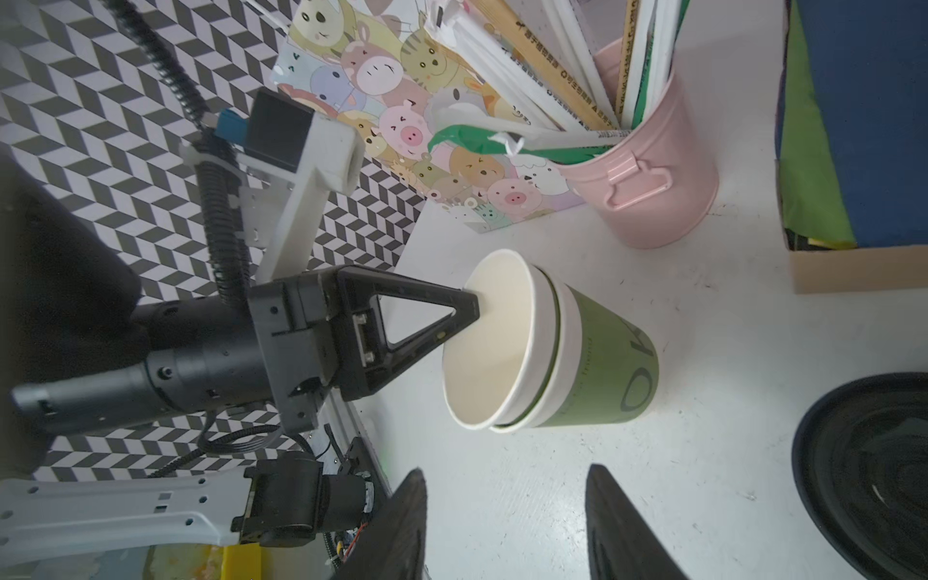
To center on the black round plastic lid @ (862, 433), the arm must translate right.
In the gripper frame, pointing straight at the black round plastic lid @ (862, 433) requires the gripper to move down.
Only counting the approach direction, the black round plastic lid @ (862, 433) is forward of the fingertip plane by 5 centimetres.
